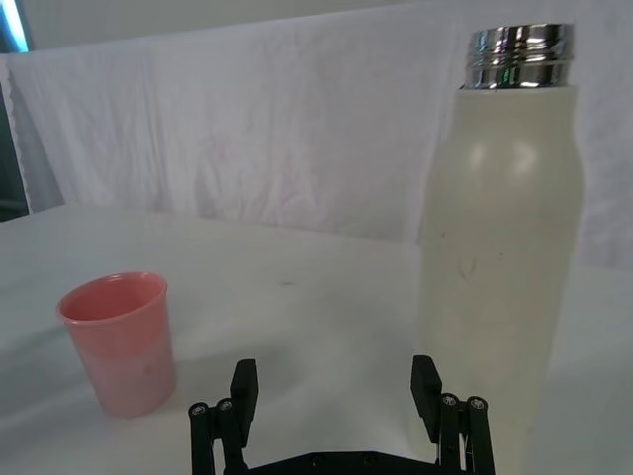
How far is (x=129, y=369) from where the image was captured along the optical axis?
9.91 inches

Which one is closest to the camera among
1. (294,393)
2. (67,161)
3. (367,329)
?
(294,393)

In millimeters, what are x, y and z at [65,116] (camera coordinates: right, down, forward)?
(-549, -275, 833)

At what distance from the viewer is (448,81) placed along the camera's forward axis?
1.668 ft

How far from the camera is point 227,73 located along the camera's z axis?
64.3 cm

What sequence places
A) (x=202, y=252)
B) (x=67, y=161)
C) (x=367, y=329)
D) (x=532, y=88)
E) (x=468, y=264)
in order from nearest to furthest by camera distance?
(x=532, y=88), (x=468, y=264), (x=367, y=329), (x=202, y=252), (x=67, y=161)

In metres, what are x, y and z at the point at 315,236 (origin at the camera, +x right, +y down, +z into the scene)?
(-0.008, -0.012, 0.585)

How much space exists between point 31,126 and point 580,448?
1122mm

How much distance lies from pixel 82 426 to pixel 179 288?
19.8cm

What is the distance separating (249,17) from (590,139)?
658 mm

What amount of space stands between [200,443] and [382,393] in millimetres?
176

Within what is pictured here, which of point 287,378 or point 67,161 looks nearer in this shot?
point 287,378

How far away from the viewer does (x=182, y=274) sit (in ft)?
1.577

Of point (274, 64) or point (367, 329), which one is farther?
point (274, 64)

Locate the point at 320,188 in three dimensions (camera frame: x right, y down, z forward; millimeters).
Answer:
(1, -91, 644)

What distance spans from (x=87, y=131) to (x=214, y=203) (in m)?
0.341

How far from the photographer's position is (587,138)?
0.467 m

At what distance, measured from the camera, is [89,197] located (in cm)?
89.1

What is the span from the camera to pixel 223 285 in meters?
0.448

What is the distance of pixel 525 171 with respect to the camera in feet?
0.481

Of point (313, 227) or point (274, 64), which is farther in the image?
point (313, 227)

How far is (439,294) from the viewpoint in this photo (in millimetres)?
182

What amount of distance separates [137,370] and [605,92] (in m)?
0.553
